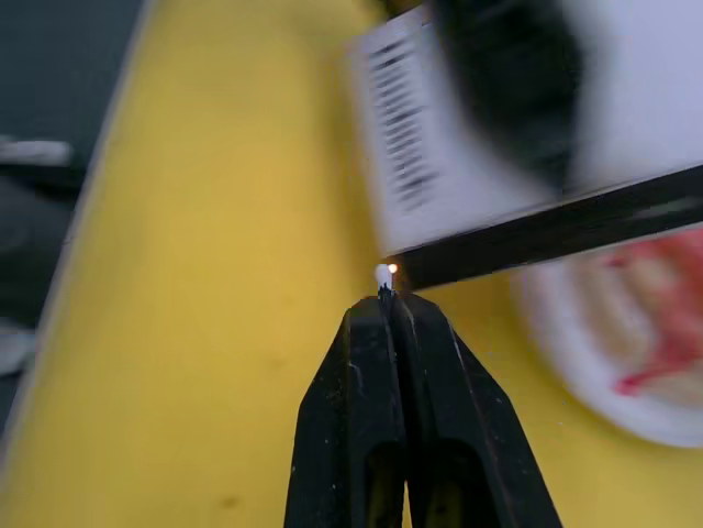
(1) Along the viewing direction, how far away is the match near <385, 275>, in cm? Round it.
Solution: Roughly 10 centimeters.
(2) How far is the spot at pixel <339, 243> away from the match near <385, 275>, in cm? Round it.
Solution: The distance is about 7 centimeters.
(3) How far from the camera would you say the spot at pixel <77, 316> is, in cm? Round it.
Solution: The spot at pixel <77, 316> sits about 14 centimeters away.
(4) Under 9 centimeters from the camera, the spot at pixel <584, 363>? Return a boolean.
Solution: False
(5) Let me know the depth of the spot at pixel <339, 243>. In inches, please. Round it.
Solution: About 7 inches.
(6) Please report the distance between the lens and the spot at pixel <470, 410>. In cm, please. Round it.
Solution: About 6 centimeters from the camera.
